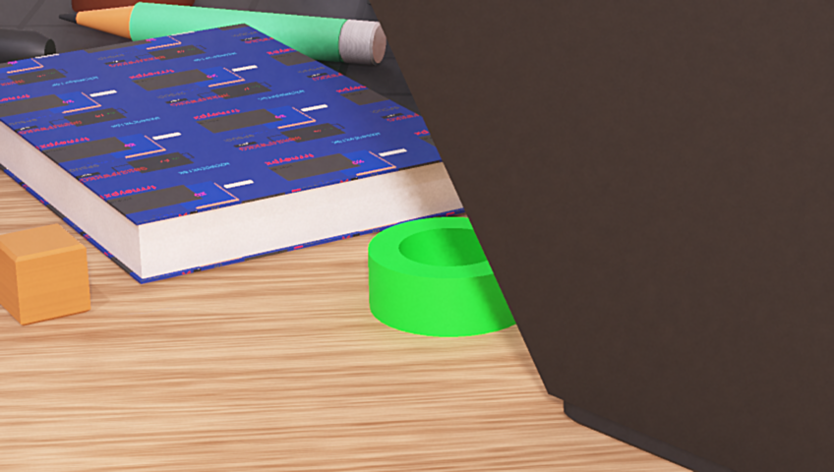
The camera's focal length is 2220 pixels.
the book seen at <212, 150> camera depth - 30 in
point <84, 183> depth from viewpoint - 29 in
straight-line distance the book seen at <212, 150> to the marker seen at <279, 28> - 7 in
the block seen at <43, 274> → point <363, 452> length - 5 in
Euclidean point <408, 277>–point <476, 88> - 6 in
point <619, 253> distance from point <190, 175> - 10 in
